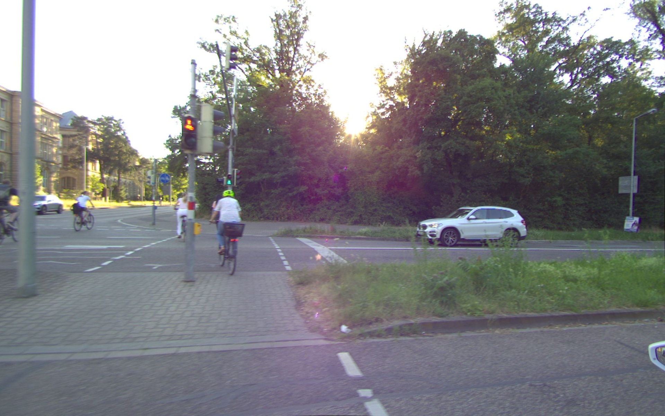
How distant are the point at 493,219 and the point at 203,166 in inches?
915

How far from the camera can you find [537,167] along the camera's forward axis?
22.0 meters

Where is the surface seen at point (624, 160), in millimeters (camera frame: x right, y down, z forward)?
(19738, -3286, 23206)

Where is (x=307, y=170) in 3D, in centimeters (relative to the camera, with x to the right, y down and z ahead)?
(-189, -264, 2341)

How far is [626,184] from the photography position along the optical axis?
21104mm

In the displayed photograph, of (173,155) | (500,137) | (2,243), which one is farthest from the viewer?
(173,155)

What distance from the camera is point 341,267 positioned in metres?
6.56

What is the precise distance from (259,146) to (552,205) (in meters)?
20.9

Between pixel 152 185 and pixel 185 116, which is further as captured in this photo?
pixel 152 185

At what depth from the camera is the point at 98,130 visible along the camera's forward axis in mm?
73856

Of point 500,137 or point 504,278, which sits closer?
point 504,278

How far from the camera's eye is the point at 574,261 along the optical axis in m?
7.69

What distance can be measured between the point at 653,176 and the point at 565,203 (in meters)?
6.18

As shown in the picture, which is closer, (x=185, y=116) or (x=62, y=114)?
(x=185, y=116)

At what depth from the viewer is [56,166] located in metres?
64.3

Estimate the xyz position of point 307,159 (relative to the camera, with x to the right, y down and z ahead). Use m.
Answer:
(-1.79, -3.20, 22.24)

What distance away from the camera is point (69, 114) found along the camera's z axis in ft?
258

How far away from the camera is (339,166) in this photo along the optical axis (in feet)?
87.1

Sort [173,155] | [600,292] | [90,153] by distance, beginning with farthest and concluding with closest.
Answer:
[90,153]
[173,155]
[600,292]

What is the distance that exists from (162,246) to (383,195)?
2044cm

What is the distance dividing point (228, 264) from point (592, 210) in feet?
95.3

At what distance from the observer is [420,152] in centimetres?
2053

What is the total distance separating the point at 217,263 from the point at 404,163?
15516 millimetres
